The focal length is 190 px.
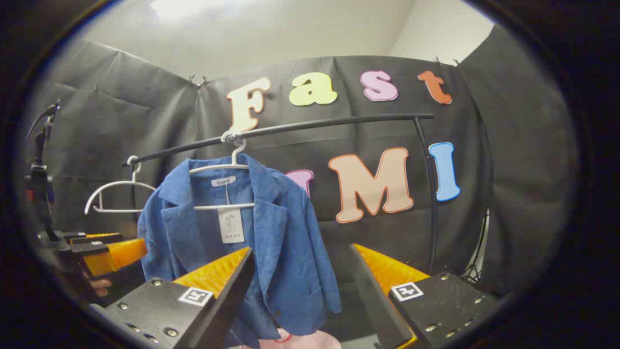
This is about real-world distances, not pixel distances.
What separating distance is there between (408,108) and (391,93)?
126 mm

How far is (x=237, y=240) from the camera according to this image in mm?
337

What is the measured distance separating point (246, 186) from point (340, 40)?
129.6 centimetres

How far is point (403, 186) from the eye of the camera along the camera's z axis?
0.70m

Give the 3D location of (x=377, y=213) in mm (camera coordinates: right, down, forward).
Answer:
(287, 185, 711)

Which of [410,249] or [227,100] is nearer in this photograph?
[410,249]

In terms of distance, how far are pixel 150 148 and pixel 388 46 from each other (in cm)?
173.1

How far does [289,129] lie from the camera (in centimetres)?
40.5

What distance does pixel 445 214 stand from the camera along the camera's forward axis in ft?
2.13

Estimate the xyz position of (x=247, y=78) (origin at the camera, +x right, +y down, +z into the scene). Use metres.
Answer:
(-0.356, -0.641, 0.884)

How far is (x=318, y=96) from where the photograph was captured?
31.98 inches

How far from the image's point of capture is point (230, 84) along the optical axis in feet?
2.91

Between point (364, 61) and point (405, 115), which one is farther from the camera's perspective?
point (364, 61)

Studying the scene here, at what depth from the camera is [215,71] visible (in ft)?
3.10

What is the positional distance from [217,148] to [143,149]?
0.40 m

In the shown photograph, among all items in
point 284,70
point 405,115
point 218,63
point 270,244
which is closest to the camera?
point 270,244

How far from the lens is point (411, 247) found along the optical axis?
25.92 inches

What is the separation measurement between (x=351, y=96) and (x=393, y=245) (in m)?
0.81

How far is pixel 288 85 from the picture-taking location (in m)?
0.85

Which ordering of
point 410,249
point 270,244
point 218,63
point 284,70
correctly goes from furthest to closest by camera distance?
point 218,63
point 284,70
point 410,249
point 270,244

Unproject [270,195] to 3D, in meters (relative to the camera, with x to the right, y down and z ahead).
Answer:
(-0.082, 0.051, 0.371)

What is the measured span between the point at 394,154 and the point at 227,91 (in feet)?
3.18

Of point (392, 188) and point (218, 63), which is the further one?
point (218, 63)
